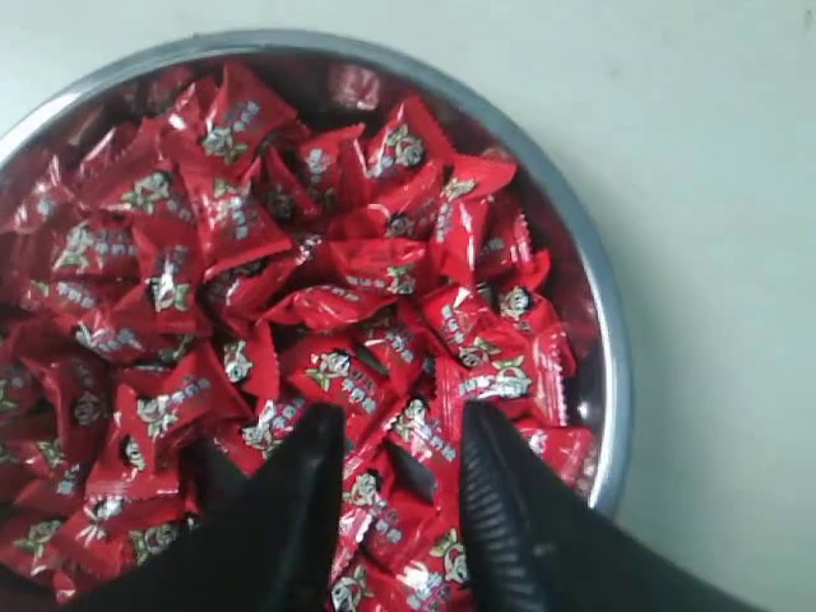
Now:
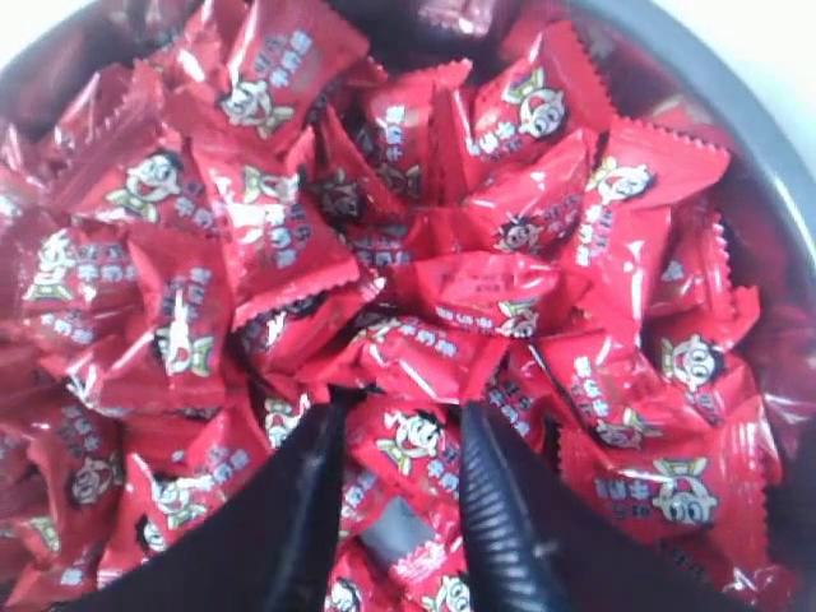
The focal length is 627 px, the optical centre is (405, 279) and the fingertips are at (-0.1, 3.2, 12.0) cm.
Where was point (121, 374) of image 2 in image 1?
[124, 307]
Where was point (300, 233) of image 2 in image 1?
[251, 216]
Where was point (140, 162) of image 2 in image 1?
[144, 177]
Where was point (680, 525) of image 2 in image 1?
[509, 400]
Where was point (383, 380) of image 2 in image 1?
[308, 317]
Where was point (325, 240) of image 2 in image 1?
[269, 223]
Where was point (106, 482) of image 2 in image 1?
[98, 413]
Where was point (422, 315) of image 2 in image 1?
[336, 282]
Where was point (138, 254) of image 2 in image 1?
[139, 234]
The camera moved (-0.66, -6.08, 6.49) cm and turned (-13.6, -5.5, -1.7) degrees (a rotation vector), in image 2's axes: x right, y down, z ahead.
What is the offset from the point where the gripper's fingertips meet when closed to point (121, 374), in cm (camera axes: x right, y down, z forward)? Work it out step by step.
Match in image 1: (124, 307)
Lens distortion: small
Corrected for the turn = (124, 307) rotated by (13.6, 5.5, 1.7) degrees = (191, 151)
Disparity in y = 151 - 374 = -223 px
Pixels from centre = 151 - 279 = -128 px
Depth = (focal length · move down - pixels from centre · move ahead) / disparity = (627 · (-6.08) - (-128) · 6.49) / (-223) = (-3812.16 - (-830.72)) / (-223) = -2981.44 / (-223) = 13.4 cm
Right of the camera = (x - centre x) · depth / focal length = (121 - 405) · 13.4 / 627 = -6.1 cm
Down from the camera = (y - centre y) · depth / focal length = (374 - 279) · 13.4 / 627 = 2.0 cm
Offset = (right, down, depth) - fingertips = (-6.1, 2.0, 13.4) - (-0.1, 3.2, 12.0) = (-6.0, -1.2, 1.4) cm
Between the fingers? no
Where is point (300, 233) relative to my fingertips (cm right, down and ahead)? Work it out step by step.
Match in image 1: (251, 216)
Lens distortion: small
Corrected for the turn = (251, 216) rotated by (13.6, 5.5, 1.7) degrees = (311, 58)
Disparity in y = 58 - 233 = -175 px
Pixels from centre = 58 - 279 = -221 px
Depth = (focal length · move down - pixels from centre · move ahead) / disparity = (627 · (-6.08) - (-221) · 6.49) / (-175) = (-3812.16 - (-1434.29)) / (-175) = -2377.87 / (-175) = 13.6 cm
Right of the camera = (x - centre x) · depth / focal length = (300 - 405) · 13.6 / 627 = -2.3 cm
Down from the camera = (y - centre y) · depth / focal length = (233 - 279) · 13.6 / 627 = -1.0 cm
Offset = (right, down, depth) - fingertips = (-2.3, -1.0, 13.6) - (-0.1, 3.2, 12.0) = (-2.2, -4.2, 1.6) cm
Between the fingers? no
